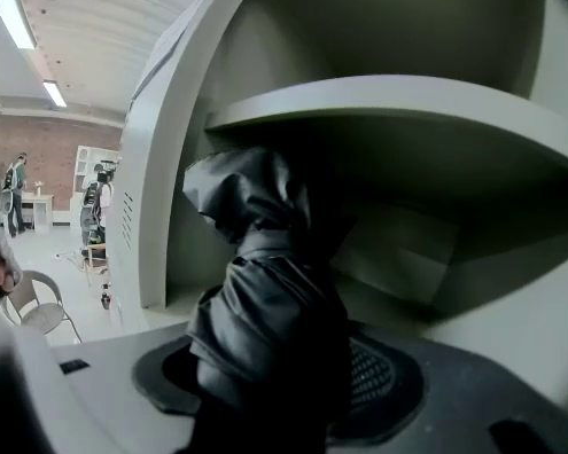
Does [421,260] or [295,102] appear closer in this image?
[295,102]

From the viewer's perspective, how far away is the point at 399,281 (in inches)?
12.83

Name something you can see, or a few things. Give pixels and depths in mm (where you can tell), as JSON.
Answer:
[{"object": "black folded umbrella", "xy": [266, 310]}, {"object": "inner shelf", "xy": [415, 103], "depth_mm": 62}]

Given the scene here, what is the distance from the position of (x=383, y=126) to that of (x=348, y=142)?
1.66 inches

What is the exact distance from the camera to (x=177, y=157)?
12.9 centimetres

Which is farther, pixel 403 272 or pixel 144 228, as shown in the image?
pixel 403 272

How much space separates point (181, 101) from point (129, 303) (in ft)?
0.759

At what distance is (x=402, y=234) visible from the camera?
1.059 ft

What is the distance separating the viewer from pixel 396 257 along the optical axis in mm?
331

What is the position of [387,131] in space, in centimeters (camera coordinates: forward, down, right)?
(9.2, -6.0, 6.4)

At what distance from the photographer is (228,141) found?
0.161m

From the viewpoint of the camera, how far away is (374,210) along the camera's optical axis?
35.3 cm

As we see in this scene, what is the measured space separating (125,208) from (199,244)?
104 millimetres

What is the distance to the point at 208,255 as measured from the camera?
184 mm

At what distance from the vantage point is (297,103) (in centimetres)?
10.0

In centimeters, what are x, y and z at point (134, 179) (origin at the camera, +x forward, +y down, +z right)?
(13.7, -4.8, -14.6)

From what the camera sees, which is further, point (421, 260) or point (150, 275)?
point (421, 260)

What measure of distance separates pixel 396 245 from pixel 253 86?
376 mm
